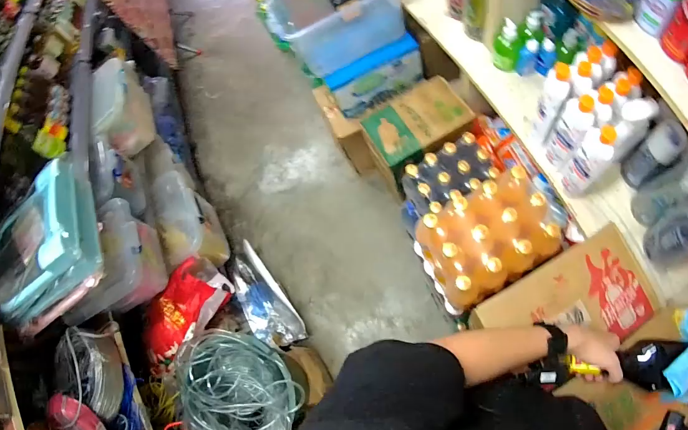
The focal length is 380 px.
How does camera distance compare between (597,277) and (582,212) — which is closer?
(597,277)

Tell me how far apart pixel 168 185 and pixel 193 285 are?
427 millimetres

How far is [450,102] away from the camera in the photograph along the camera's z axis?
1.062 m

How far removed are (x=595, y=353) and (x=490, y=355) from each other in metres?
0.187

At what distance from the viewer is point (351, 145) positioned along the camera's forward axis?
1381mm

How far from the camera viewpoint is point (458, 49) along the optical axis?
877mm

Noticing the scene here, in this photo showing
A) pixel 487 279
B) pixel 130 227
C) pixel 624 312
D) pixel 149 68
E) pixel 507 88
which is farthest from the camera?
pixel 149 68

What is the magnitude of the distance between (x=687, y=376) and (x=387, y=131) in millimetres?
923

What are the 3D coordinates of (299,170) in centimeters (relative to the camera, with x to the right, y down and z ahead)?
(-19.2, -19.1, 161.8)

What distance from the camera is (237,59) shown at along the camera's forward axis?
1843mm

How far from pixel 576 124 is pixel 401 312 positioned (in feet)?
3.149

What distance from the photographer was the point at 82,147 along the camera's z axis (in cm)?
97.1

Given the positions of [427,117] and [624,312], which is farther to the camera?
[427,117]

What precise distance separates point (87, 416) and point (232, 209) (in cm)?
108.3

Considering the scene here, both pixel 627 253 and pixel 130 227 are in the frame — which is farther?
pixel 130 227

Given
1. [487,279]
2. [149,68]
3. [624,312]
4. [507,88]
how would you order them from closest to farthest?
1. [624,312]
2. [487,279]
3. [507,88]
4. [149,68]

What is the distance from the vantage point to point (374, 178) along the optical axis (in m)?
1.485

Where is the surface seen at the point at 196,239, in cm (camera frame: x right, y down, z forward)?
(-50.9, 8.2, 124.9)

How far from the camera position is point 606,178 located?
0.700 m

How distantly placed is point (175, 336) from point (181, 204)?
0.469 metres

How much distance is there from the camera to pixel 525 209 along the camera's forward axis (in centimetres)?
69.7

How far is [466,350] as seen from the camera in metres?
0.435

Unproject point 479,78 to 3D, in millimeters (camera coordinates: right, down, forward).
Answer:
(325, -337, 850)
